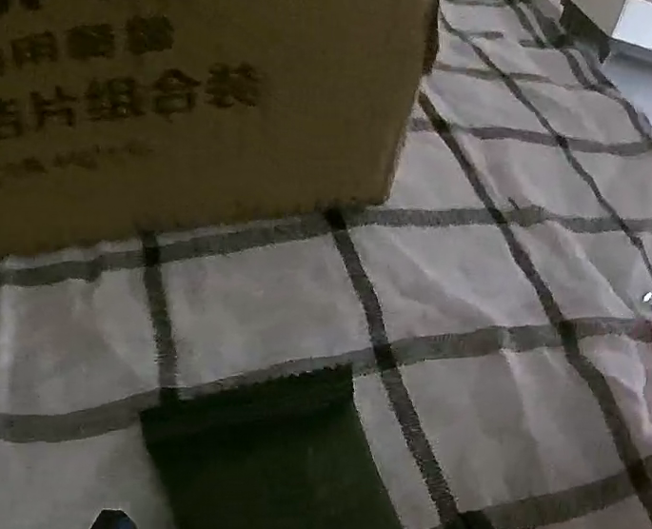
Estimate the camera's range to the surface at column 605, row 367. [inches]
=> 6.3 in
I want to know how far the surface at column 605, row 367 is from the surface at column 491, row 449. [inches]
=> 1.9 in
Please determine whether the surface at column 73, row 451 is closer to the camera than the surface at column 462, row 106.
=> yes
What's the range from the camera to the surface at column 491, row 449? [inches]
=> 5.6 in
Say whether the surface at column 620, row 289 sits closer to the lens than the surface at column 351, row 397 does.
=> no
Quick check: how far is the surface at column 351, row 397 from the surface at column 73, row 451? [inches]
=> 2.8 in
